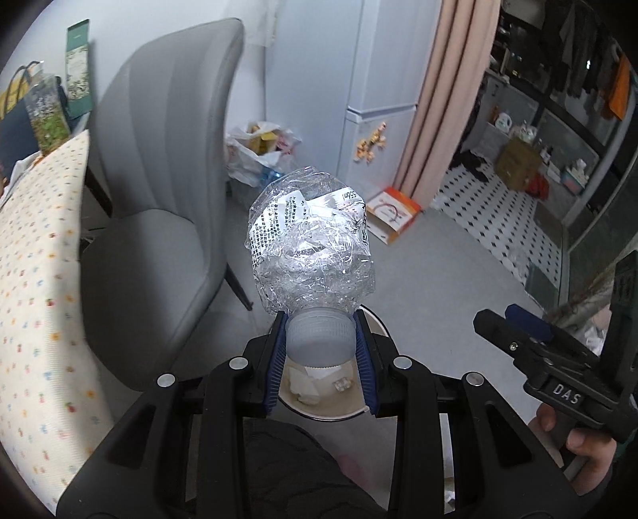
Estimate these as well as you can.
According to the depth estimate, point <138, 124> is forty centimetres from the camera.
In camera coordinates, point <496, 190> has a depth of one hundred sixty-three centimetres.
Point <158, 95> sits thirty-seven centimetres from the camera.
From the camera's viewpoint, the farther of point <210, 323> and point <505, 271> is point <505, 271>.
